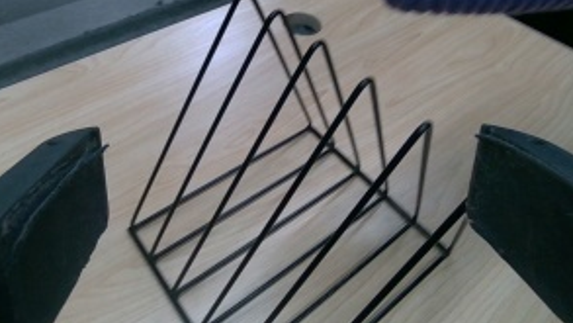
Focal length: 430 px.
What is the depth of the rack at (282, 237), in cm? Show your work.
True size ≈ 23.7 cm
Edge pixels: (174, 123), (396, 303)
Apparent size = √((396 − 174)² + (303 − 123)²) = 286 px
Distance = focal length × true size / apparent size = 430 × 23.7 / 286 = 35.6 cm
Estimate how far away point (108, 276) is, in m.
0.301
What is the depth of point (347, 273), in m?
0.313
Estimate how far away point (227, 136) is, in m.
0.396
